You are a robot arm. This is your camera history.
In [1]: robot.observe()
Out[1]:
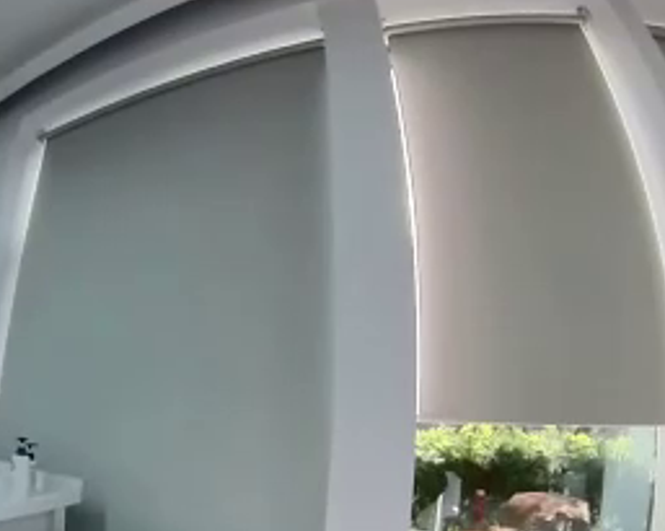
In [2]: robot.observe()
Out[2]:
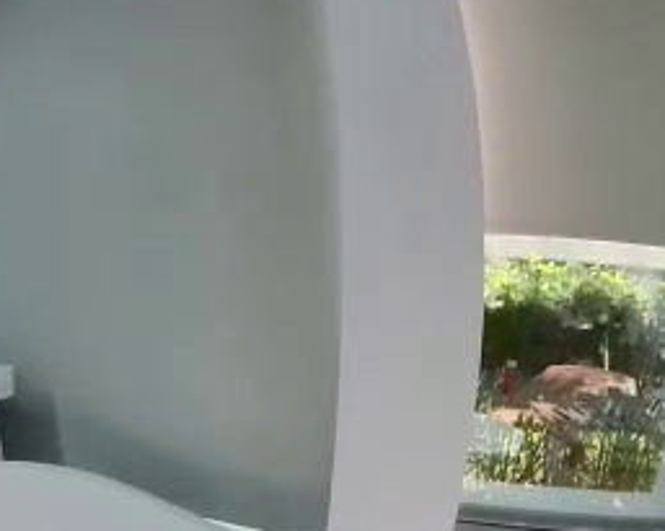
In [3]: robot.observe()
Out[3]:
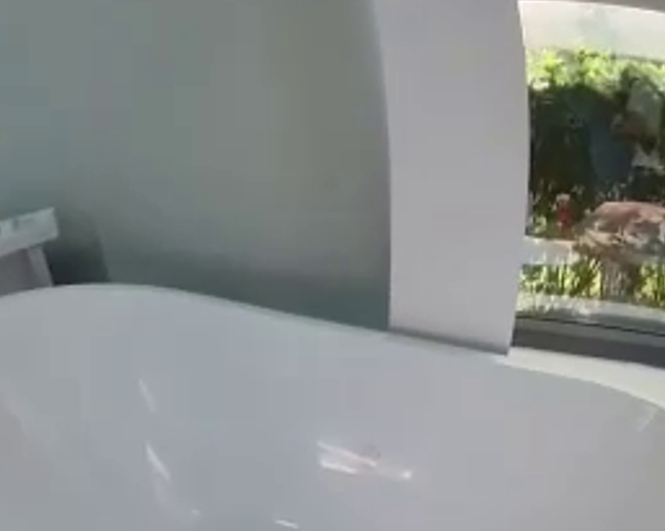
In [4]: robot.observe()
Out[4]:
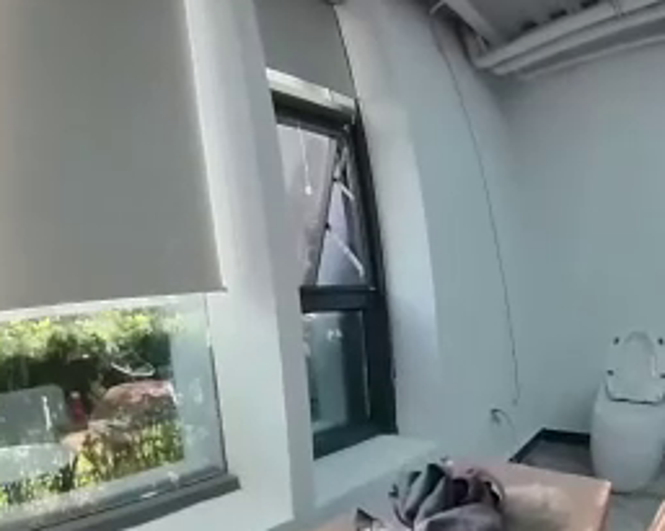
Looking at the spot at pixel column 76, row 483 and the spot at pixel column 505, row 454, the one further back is the spot at pixel column 505, row 454.
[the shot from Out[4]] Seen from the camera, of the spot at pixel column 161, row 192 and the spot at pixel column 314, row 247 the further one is the spot at pixel column 314, row 247.
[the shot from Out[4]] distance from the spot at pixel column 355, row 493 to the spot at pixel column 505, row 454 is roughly 1.46 metres
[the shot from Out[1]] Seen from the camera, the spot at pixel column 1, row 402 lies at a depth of 1.25 metres.
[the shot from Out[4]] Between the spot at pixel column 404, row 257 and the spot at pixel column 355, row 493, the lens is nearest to the spot at pixel column 355, row 493.
